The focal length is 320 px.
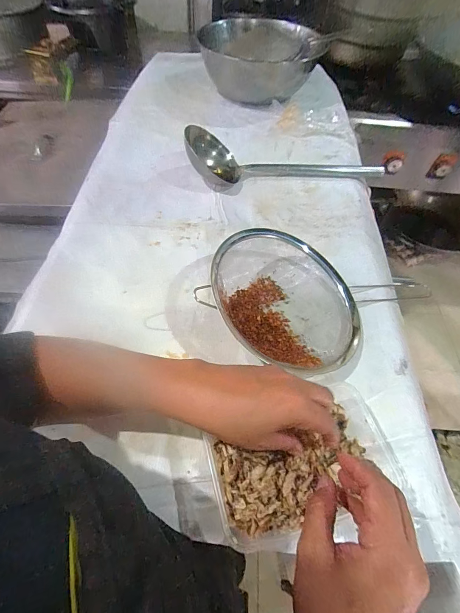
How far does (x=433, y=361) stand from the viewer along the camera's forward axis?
154.3 centimetres

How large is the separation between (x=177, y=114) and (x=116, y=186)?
0.325 m

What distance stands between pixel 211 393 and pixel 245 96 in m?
0.842

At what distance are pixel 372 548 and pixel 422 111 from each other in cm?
157.0

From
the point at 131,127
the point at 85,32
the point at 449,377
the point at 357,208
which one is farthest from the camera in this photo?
the point at 449,377

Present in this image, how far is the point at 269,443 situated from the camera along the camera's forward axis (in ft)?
0.871

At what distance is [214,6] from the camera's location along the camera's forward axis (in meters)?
1.068

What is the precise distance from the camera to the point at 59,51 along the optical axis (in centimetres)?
124.2

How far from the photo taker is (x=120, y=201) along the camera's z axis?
0.576 m

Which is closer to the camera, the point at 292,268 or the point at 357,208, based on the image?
the point at 292,268

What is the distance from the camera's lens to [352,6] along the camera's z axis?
123.9 cm

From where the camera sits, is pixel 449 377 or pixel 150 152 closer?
pixel 150 152

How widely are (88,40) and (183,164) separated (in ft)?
3.174

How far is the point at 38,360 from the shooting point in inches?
11.77

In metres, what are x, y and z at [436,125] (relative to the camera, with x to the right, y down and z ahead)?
(0.802, -0.706, 1.267)

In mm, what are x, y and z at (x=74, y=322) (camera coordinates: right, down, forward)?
(-214, 22, 429)

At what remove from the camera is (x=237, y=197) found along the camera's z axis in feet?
1.982

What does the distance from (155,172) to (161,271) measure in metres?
0.264

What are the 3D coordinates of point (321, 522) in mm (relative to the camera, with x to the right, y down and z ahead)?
(63, 148, 219)

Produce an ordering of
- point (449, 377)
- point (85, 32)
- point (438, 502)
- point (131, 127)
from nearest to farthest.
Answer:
point (438, 502) < point (131, 127) < point (85, 32) < point (449, 377)

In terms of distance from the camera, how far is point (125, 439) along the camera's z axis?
347mm

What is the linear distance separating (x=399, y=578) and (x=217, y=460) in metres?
0.171

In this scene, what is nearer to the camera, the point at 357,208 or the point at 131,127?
the point at 357,208
